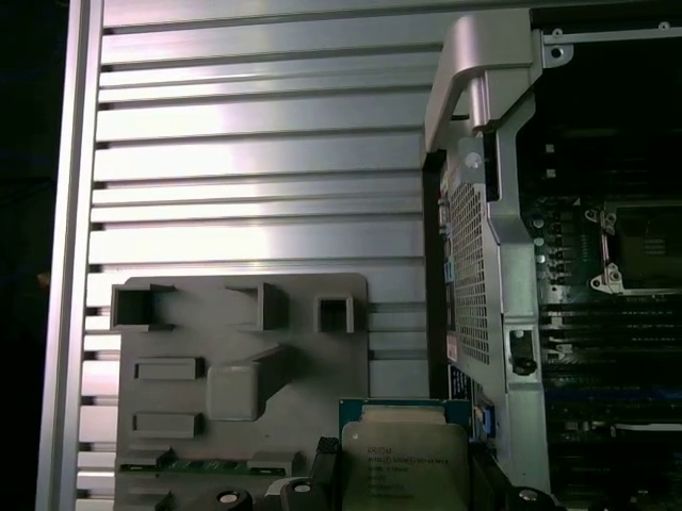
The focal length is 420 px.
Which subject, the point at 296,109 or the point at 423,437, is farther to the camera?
the point at 296,109

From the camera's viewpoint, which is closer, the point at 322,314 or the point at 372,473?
the point at 372,473

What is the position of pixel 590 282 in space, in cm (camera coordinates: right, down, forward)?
(19.3, 1.6, 32.4)

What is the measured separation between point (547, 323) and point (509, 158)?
173 millimetres

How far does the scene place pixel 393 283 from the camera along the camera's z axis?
35.6cm

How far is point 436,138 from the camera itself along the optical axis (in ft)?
0.93

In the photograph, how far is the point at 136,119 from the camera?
387mm

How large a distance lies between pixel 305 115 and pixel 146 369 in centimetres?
25.7

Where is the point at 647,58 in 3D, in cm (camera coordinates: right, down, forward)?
(16.0, -10.7, 21.9)

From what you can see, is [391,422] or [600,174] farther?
[600,174]

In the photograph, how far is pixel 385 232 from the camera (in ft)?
1.18

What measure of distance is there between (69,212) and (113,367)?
0.15 meters

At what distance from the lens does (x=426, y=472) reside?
0.13 m

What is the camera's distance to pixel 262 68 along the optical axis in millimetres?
380

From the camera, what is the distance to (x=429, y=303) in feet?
1.09

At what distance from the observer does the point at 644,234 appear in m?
0.33

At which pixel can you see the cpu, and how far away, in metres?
(405, 461), 0.129 metres

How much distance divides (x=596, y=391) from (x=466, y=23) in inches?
10.70
